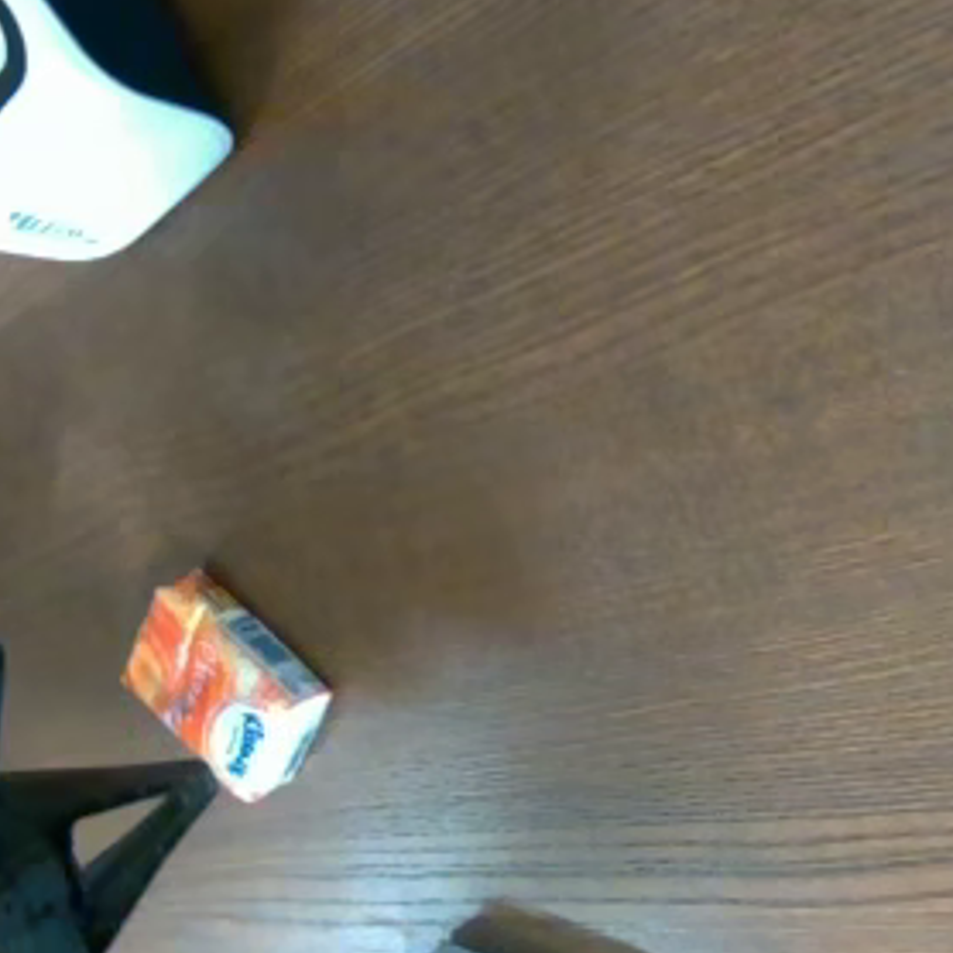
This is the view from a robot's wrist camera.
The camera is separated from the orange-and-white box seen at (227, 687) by 40 cm.
